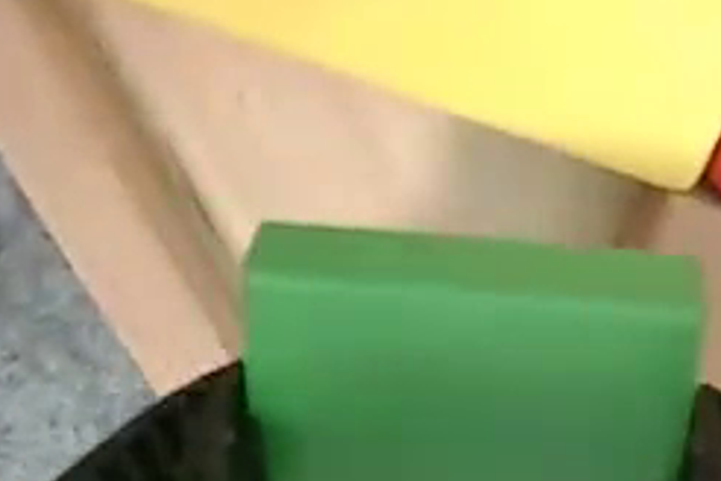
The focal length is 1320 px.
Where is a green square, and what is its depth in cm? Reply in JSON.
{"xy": [470, 406], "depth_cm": 11.4}
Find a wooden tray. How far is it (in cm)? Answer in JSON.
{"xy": [150, 136], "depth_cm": 13.5}
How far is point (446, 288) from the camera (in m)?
0.110
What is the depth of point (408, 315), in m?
0.111
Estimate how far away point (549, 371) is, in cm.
11.2
